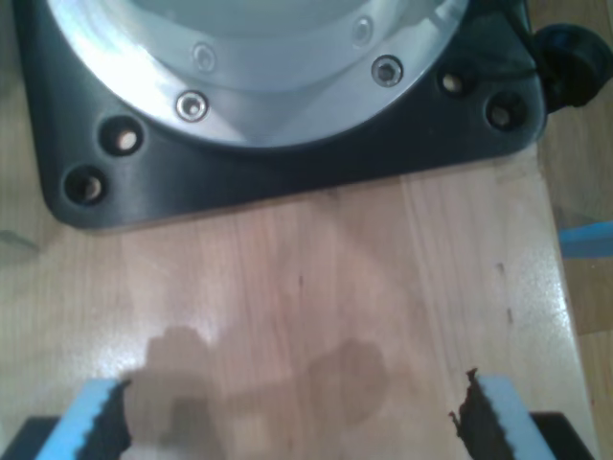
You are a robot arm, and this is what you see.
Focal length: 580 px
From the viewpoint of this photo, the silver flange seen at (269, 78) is 12.0 cm away.
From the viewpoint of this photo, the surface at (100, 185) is 17.0 cm away.
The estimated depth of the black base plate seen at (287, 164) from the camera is 15.8 cm.
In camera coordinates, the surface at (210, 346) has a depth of 17.1 cm.
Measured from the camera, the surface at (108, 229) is 17.2 cm away.
